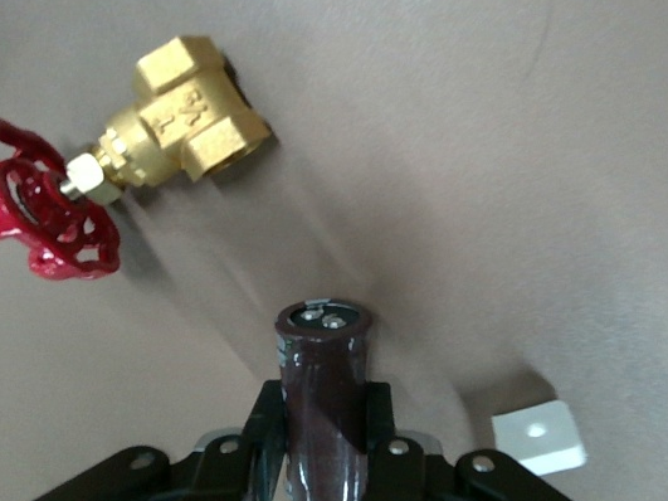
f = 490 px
The red handwheel at (x=94, y=236) sits one hundred fifty-one millimetres from the camera.
Relative to the camera, the dark brown electrolytic capacitor at (x=322, y=403) sits at a depth of one hundred forty-three millimetres.
The z-distance from the camera to pixel (x=518, y=306) is one hundred fifty-eight millimetres.
Measured from the camera, pixel (x=118, y=189) is one hundred forty-three millimetres away.
The distance of the dark brown electrolytic capacitor at (x=322, y=403) from pixel (x=518, y=306) is about seventy-one millimetres.
Between pixel (x=406, y=155) and pixel (x=123, y=394), the one more in the foreground is pixel (x=406, y=155).
Looking through the camera, pixel (x=188, y=287) is about one hundred seventy-four millimetres away.
